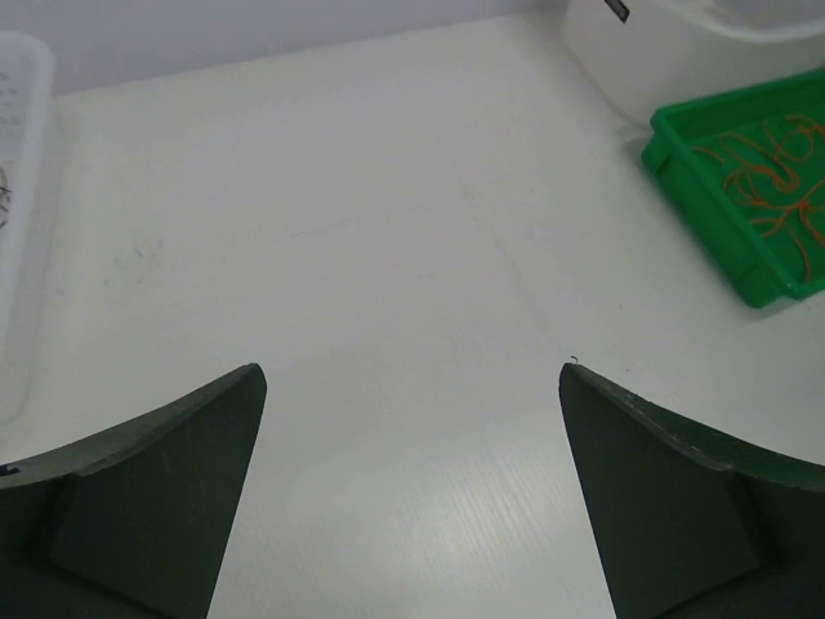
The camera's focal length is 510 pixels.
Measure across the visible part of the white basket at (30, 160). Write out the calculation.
Real span ≈ 29.5 cm
Opposite edges: (29, 38), (29, 387)
Apparent span = 387 − 38 = 349 px
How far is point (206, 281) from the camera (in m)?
0.463
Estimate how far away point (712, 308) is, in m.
0.518
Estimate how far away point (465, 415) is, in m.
0.436
